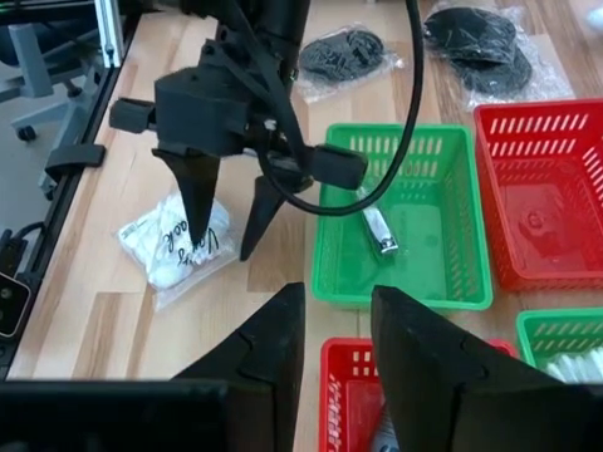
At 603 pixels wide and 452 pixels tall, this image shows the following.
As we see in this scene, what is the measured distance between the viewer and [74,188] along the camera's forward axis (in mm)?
405

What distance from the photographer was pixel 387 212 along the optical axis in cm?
35.4

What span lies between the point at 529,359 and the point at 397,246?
127 mm

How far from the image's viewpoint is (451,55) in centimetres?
43.6

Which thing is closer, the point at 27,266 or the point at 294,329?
the point at 294,329

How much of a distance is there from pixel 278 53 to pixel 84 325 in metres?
0.262

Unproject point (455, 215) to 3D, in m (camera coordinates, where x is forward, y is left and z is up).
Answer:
(0.325, -0.123, 0.008)

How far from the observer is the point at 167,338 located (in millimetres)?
318

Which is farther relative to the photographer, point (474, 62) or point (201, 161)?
point (474, 62)

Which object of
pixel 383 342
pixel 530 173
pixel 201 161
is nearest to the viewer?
pixel 383 342

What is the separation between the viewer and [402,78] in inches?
17.27

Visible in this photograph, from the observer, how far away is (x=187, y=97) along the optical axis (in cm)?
21.5

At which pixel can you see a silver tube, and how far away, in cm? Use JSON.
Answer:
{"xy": [381, 235], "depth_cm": 33.0}

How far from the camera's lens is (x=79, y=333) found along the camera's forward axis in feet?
1.074

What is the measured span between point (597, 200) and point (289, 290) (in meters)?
0.343

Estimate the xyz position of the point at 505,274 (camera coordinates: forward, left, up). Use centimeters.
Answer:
(28.6, -14.4, -3.4)

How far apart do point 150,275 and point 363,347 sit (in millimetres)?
183

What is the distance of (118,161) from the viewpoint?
419 millimetres
